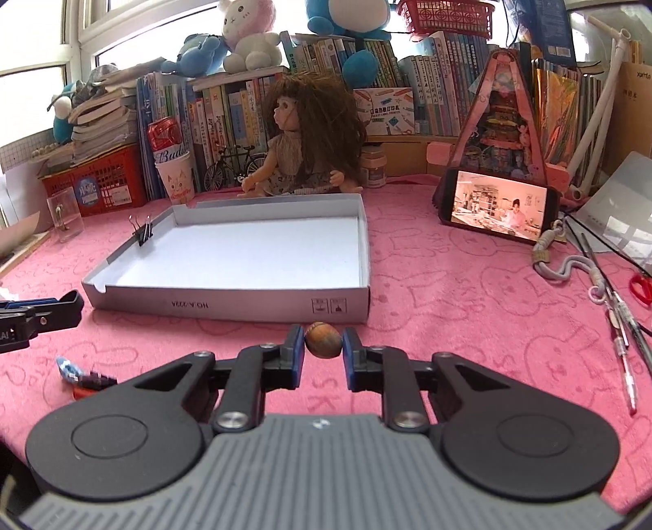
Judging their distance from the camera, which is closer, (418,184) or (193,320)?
(193,320)

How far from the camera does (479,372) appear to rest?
0.242ft

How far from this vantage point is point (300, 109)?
450mm

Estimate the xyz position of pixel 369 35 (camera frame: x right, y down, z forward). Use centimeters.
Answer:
(10.2, -49.3, 52.9)

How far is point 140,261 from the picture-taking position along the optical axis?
35.6cm

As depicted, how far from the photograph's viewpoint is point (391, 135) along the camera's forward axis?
55.7cm

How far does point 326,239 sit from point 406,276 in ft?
0.391

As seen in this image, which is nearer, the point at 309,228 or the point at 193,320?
the point at 193,320

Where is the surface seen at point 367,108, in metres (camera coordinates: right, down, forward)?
(0.087, -0.294, 0.536)

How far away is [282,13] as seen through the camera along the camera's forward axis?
54.7 cm

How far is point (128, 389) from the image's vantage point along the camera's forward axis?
59mm

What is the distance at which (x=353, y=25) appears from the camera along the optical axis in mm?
507

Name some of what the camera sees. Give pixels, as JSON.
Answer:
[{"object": "small brown nut-like ball", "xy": [322, 339]}]

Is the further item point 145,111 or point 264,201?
point 145,111

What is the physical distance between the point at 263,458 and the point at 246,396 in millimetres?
23

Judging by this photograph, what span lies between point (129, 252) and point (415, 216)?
0.403 meters

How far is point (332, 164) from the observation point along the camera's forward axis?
48.7 cm

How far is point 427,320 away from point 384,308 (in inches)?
1.55
